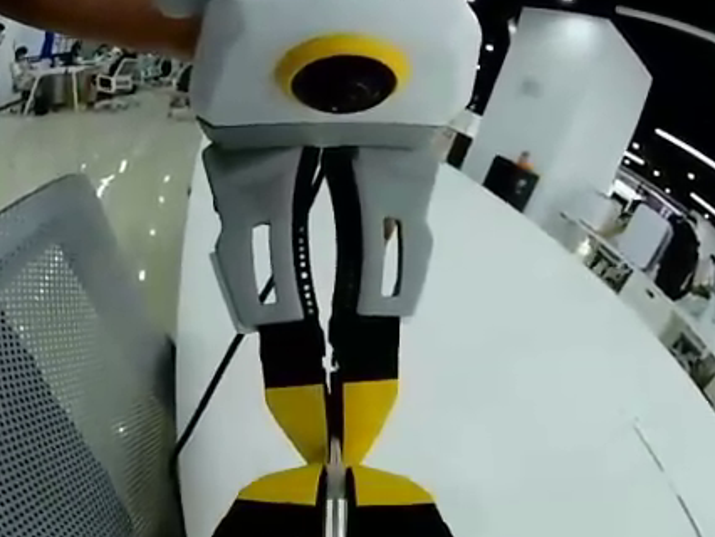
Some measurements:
> Can you tell how far the point at (623, 390) is from the camera?
[A] 74.3 centimeters
[B] 46.5 centimeters
[C] 118.7 centimeters
[D] 29.1 centimeters
B
> need distance the point at (197, 423) to the point at (532, 524)
[A] 29.1 centimeters
[B] 16.2 centimeters
A
> In this image, is the point at (544, 217) over 130 centimeters away from the camera?
[A] Yes
[B] No
A
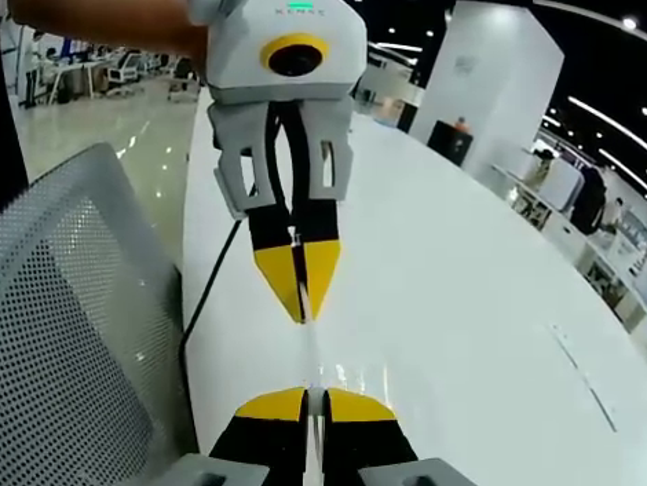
> Can you tell how far the point at (302, 51) is from the camera?
[A] 11.3 centimeters
[B] 16.7 centimeters
[C] 24.8 centimeters
A
> need distance the point at (328, 127) to the point at (164, 438)
[A] 45.4 centimeters
[B] 25.2 centimeters
[C] 147.1 centimeters
[D] 81.8 centimeters
B
> In this image, is the point at (470, 243) over 30 centimeters away from the camera?
[A] No
[B] Yes
B
